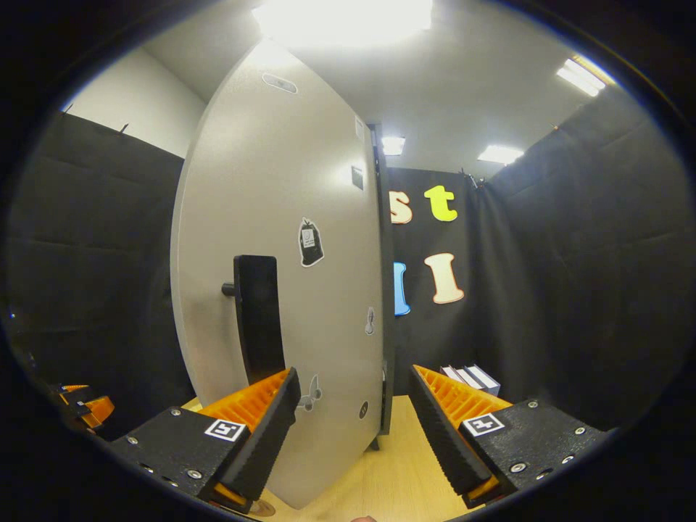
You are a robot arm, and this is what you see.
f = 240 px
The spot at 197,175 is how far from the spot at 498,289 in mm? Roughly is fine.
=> 1244
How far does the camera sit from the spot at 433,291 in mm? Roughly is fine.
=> 1116
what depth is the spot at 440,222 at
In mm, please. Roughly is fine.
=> 1255
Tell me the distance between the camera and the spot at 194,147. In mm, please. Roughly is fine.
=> 120
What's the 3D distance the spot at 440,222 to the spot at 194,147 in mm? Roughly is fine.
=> 1317
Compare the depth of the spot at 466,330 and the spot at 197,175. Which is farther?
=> spot at 466,330
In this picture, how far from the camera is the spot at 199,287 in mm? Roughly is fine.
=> 126
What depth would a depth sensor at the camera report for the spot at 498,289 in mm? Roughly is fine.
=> 988
